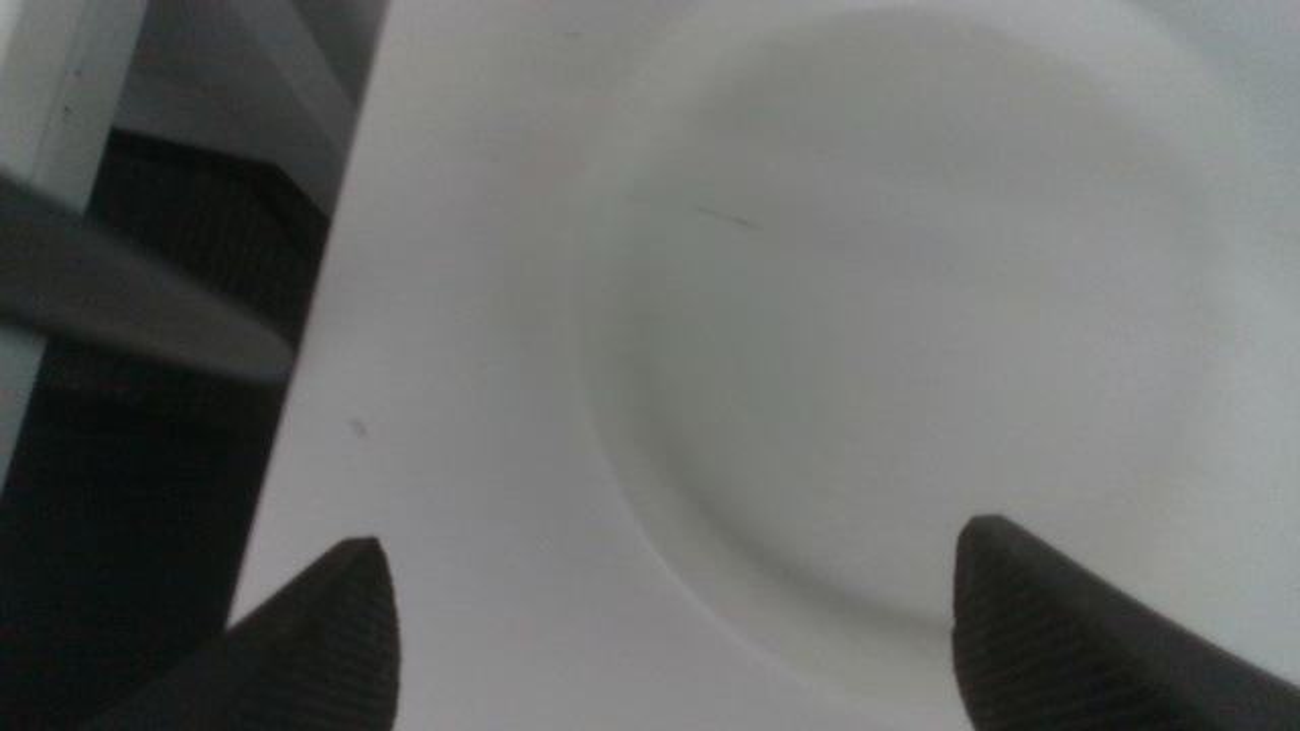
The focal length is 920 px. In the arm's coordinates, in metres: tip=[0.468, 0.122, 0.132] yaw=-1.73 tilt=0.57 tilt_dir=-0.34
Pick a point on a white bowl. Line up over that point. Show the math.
White bowl: pixel (917, 305)
Spot straight below the gripper: (629, 567)
Error right in the image ≈ 0.074 m
Error up in the image ≈ 0.062 m
Image right, in the arm's axes = (cos(yaw), sin(yaw)) = (cos(-1.73), sin(-1.73)) = (-0.159, -0.987)
Image up, in the arm's axes = (-sin(yaw), cos(yaw)) = (0.987, -0.159)
Move = error right × image right + error up × image up = 0.074 × (-0.159, -0.987) + 0.062 × (0.987, -0.159) = (0.049, -0.083) m
Target = tip + move = (0.468, 0.122) + (0.049, -0.083) = (0.517, 0.039) m
Distance to move = √(0.049² + (-0.083)²) = 0.096 m
Lined up before moving (within 0.02 m)? 0.096 ≥ 0.02, so no
